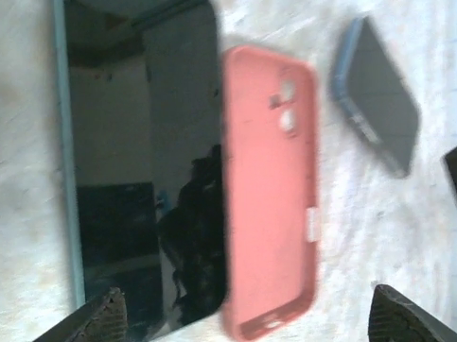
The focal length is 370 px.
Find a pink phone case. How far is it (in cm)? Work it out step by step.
Pixel: (270, 87)
Opposite edges: (269, 332), (271, 51)
Apparent size = √((271 - 269)² + (332 - 51)²) = 281 px
Physical size ≈ 15.1 cm
Distance from the camera = focal length × physical size / apparent size = 370 × 15.1 / 281 = 19.9 cm
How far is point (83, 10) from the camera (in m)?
0.124
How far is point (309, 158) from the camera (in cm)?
23.1
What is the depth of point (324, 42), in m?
0.251
